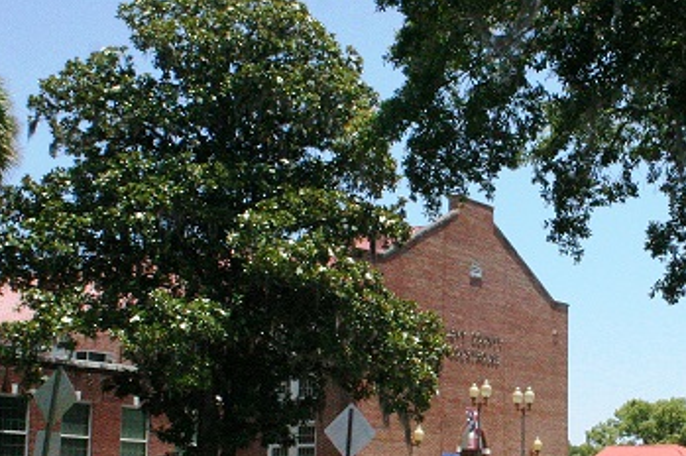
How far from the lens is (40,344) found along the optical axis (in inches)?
1187

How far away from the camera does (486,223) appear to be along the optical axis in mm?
50528

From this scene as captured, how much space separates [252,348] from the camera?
34.1 m

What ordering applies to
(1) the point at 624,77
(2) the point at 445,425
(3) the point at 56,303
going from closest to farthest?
1. (1) the point at 624,77
2. (3) the point at 56,303
3. (2) the point at 445,425

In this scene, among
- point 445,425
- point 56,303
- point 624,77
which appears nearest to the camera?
point 624,77

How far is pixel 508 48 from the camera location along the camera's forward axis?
12.0 metres

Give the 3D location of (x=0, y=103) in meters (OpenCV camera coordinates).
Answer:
(-7.28, -2.64, 28.92)

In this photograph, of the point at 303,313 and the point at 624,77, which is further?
the point at 303,313

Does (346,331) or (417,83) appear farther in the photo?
(346,331)

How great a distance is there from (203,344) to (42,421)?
5.89 metres

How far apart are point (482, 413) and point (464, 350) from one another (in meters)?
2.74

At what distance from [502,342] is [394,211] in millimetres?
18017

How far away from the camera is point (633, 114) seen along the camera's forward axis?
12856 mm

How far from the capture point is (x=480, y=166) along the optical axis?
41.3 feet

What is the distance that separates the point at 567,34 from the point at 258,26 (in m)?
22.4

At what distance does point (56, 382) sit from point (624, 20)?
39.3 ft

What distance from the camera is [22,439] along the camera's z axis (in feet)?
116

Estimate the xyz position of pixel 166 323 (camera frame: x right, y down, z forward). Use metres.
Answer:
(-3.97, 2.18, 29.67)

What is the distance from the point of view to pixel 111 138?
111ft

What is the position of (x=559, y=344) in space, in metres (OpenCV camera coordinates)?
(9.13, 4.93, 53.56)

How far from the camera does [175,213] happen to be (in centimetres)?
3219

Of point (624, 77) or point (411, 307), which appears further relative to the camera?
point (411, 307)

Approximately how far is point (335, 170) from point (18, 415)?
10799 millimetres
